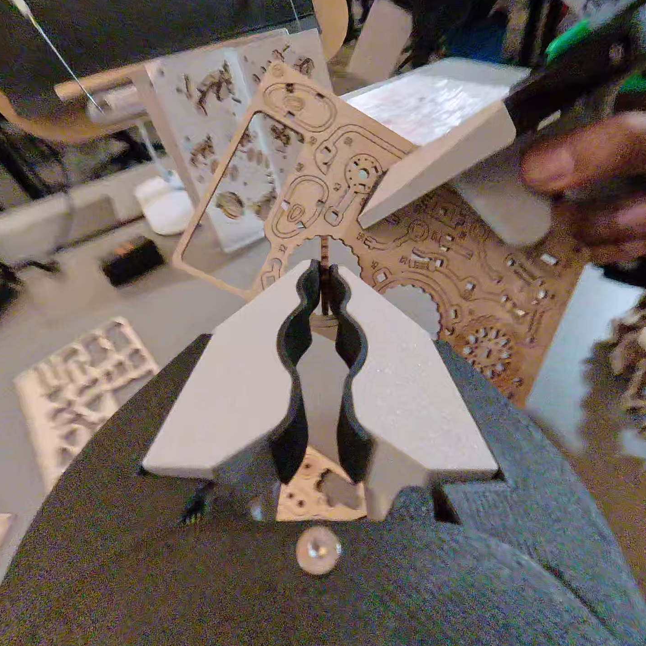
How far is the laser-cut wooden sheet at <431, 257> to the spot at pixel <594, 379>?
roughly 15.1 centimeters
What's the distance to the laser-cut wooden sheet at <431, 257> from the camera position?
roughly 15.6 centimeters
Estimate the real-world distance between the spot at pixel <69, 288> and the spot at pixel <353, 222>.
roughly 35.8 centimeters
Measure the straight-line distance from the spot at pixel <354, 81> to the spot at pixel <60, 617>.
roughly 357.3 centimeters
